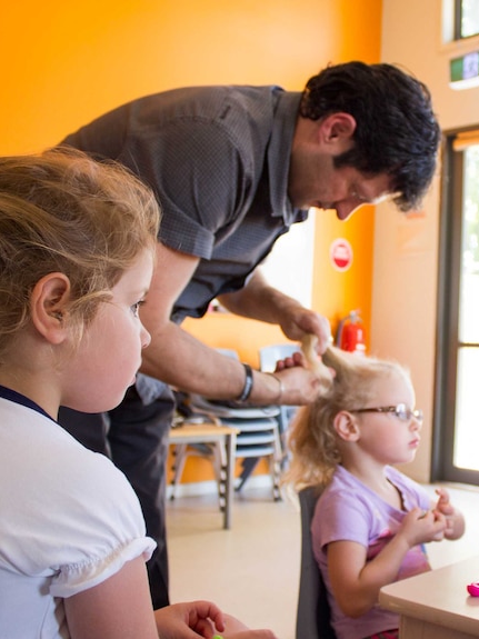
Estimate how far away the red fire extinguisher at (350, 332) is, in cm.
581.6
